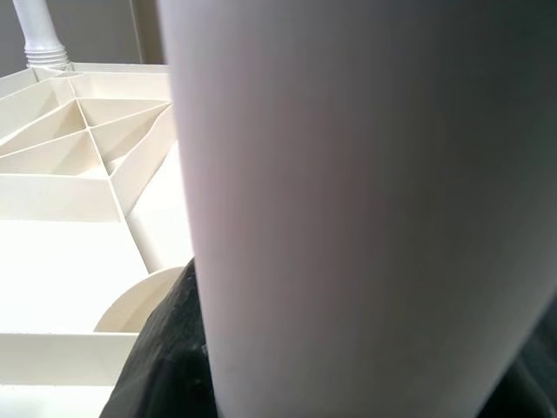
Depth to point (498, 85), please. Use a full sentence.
The range from the camera to point (498, 85) is 0.039 meters.
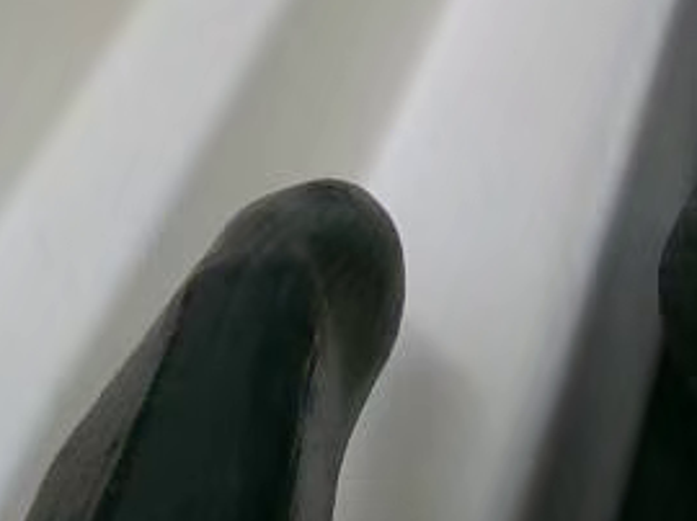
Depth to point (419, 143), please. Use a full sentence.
The range from the camera to point (419, 143) is 0.149 meters.
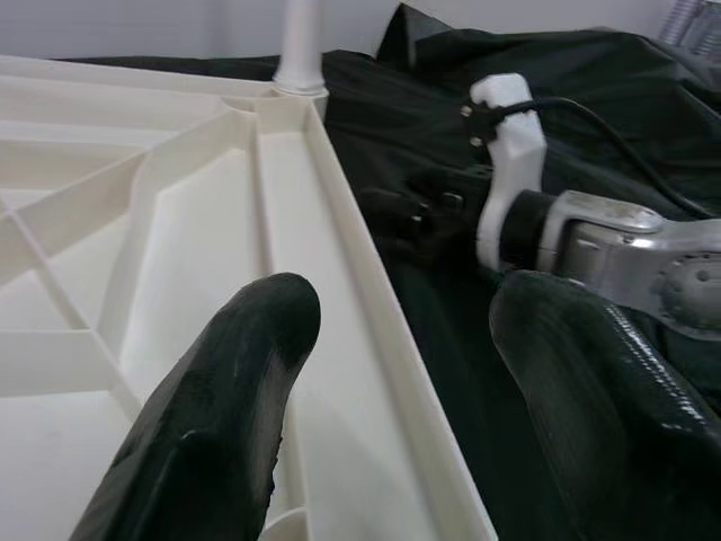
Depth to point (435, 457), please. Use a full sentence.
The range from the camera to point (435, 457) is 0.145 meters.
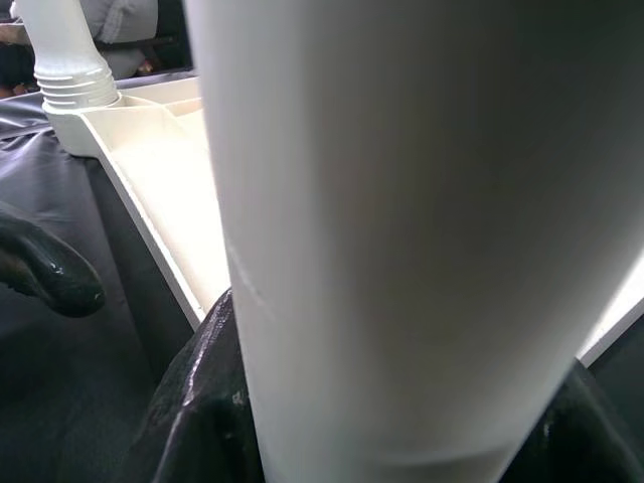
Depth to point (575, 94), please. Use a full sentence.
The range from the camera to point (575, 94) is 0.039 meters.
